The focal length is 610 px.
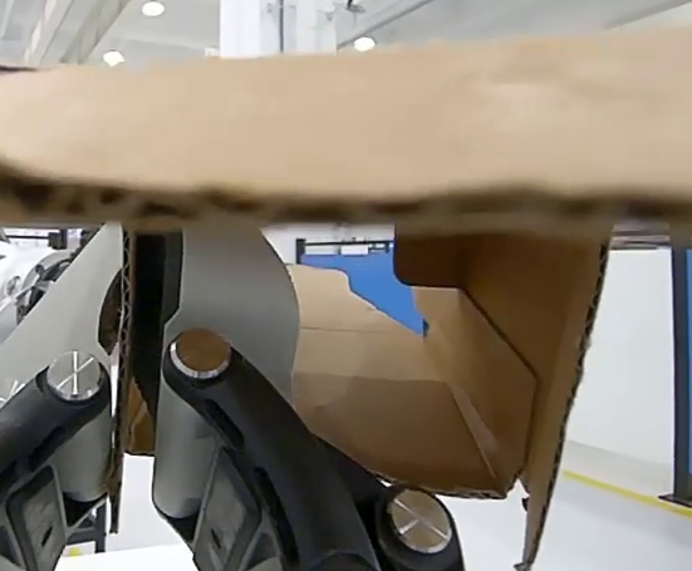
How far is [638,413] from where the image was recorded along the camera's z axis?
3244 mm

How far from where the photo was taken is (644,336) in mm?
3184

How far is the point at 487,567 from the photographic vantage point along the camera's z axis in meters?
2.271

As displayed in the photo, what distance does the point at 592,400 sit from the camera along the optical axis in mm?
3412
